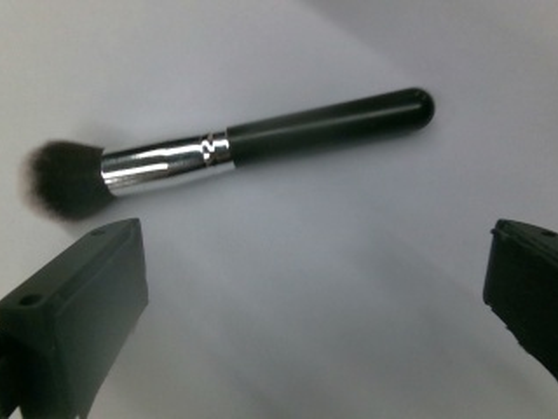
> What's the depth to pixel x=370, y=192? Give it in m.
about 0.154 metres
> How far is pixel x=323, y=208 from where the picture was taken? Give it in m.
about 0.156 metres
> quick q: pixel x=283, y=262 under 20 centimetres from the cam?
yep
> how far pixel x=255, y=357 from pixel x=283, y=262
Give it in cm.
about 4.0 centimetres
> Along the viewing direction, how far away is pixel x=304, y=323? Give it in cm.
about 15.4 centimetres
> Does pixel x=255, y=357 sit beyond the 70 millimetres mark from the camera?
yep
